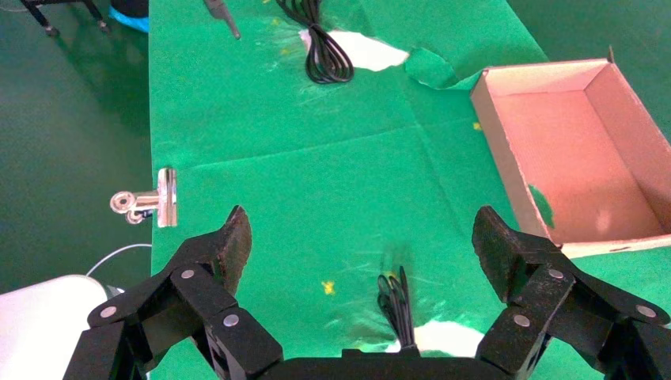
Query: Find the depth of the spot at [334, 125].
Result: Maybe 45.4 cm.
Query: What distance is the spot at [323, 138] from the camera at?
Result: Approximately 44.3 cm.
Query: distance camera the spot at [369, 36]
Result: Somewhere near 54.3 cm.
